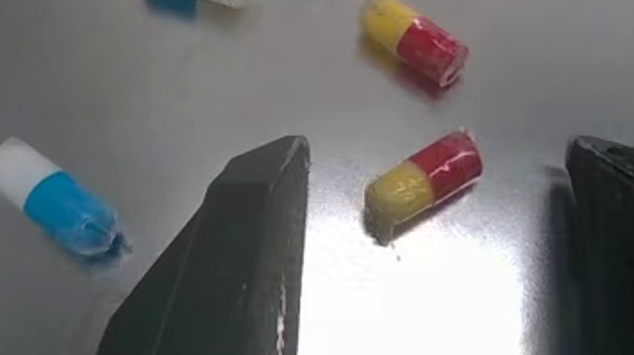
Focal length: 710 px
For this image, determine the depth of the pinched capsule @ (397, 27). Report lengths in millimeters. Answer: 115 millimeters.
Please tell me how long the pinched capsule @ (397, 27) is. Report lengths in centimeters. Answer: 1.9 centimeters.
